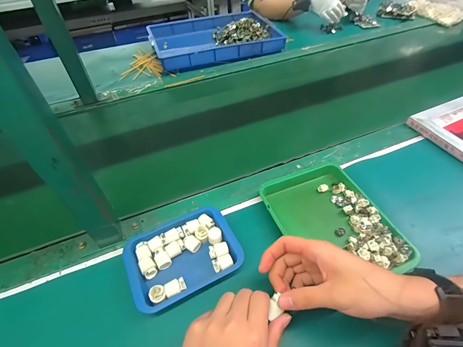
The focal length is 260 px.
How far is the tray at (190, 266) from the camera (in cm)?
40.1
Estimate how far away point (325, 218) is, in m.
0.417
